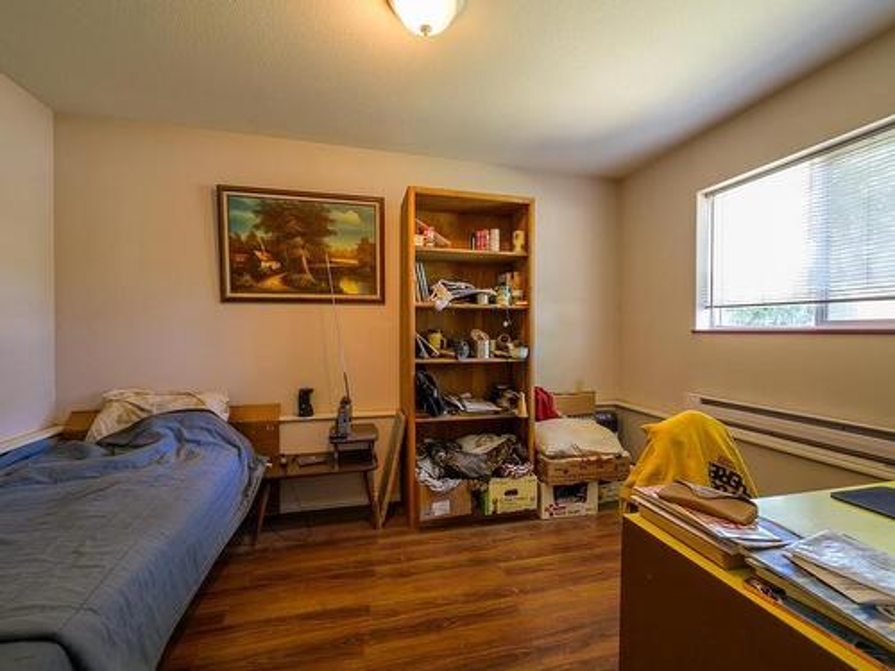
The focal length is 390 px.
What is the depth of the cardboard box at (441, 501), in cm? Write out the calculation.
Edges: (417, 502), (472, 502)
Physical size ≈ 34.6 cm
Size in the image = 472 - 417 = 55 px
Distance = focal length · physical size / size in the image = 390 · 34.6 / 55 = 245.3 cm
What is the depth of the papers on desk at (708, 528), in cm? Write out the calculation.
Edges: (630, 495), (784, 545)
Physical size ≈ 37.0 cm
Size in the image = √((784 - 630)² + (545 - 495)²) = 162 px
Distance = focal length · physical size / size in the image = 390 · 37.0 / 162 = 89.1 cm
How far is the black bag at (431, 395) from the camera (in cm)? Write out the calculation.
Edges: (417, 368), (436, 416)
Physical size ≈ 34.4 cm
Size in the image = √((436 - 417)² + (416 - 368)²) = 52 px
Distance = focal length · physical size / size in the image = 390 · 34.4 / 52 = 258.0 cm
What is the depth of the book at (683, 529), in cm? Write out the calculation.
Edges: (635, 505), (743, 566)
Physical size ≈ 28.0 cm
Size in the image = √((743 - 635)² + (566 - 505)²) = 124 px
Distance = focal length · physical size / size in the image = 390 · 28.0 / 124 = 88.1 cm
